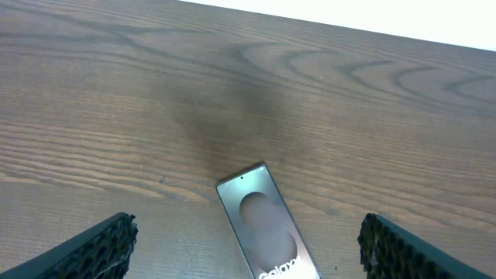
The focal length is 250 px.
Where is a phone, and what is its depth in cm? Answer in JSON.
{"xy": [277, 256], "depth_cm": 31.6}
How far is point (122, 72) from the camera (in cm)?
39.6
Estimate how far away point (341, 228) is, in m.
0.35
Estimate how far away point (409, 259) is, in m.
0.07
